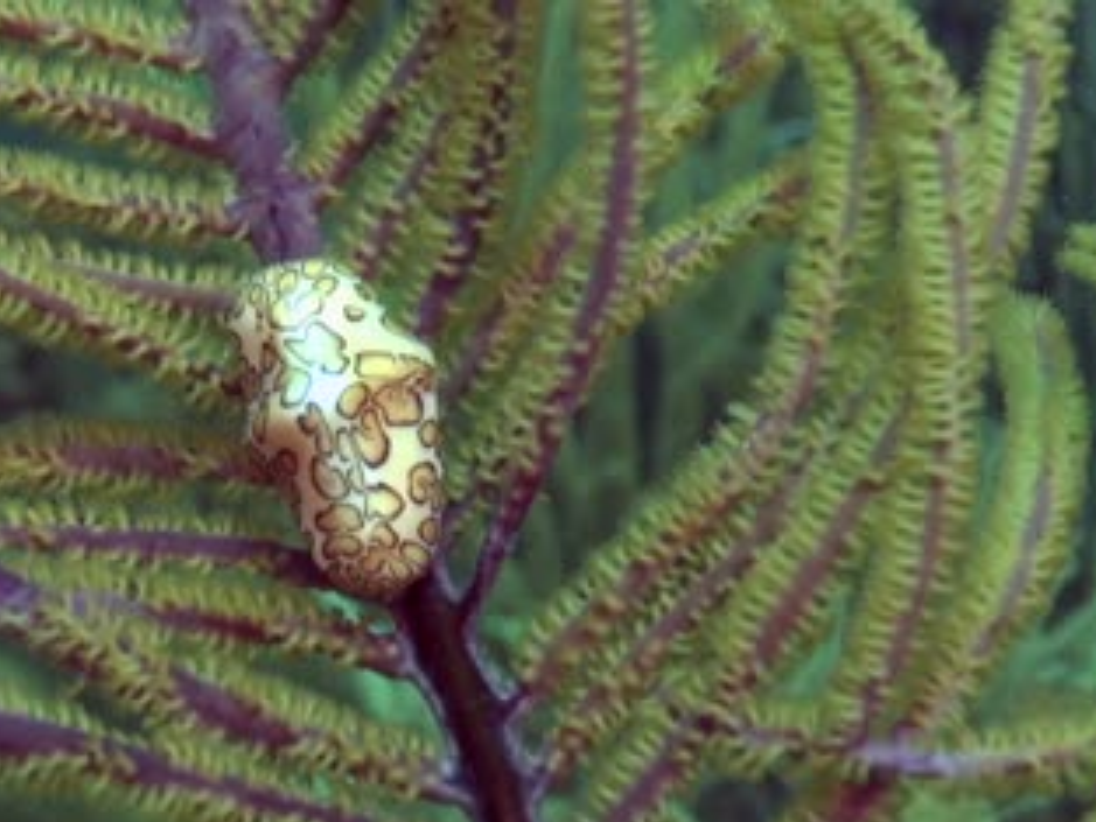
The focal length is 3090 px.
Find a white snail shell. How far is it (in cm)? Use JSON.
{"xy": [344, 421], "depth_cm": 23.3}
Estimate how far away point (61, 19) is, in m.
0.244
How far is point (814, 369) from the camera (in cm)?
24.2
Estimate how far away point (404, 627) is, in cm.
24.4
